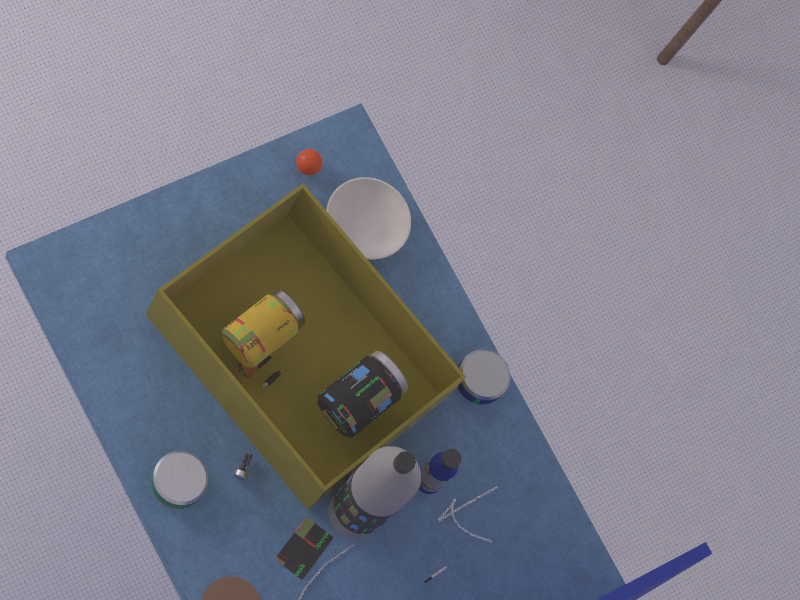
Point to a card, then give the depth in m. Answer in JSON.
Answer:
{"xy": [304, 548], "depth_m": 3.726}

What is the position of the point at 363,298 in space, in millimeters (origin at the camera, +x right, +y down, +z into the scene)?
(-59, -2, 3864)

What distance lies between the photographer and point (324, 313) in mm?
3858

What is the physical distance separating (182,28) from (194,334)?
4.590ft

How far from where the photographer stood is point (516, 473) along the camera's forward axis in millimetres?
3856

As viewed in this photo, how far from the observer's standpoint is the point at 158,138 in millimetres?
4828

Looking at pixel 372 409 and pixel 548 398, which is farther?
pixel 548 398

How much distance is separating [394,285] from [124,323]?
44.9cm

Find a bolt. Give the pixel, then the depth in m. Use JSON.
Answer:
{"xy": [243, 468], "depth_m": 3.726}

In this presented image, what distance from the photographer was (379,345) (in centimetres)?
386.4

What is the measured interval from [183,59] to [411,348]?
128.8 cm

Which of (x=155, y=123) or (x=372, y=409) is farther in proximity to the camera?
(x=155, y=123)

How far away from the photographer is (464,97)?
16.511 ft

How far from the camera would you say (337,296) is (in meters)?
3.873

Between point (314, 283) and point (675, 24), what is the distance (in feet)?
5.379

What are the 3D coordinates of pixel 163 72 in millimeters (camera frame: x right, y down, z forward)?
(-479, -461, 4878)

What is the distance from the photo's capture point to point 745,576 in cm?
484.3

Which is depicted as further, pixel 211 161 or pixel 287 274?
pixel 211 161

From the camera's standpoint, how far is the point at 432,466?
3.717m
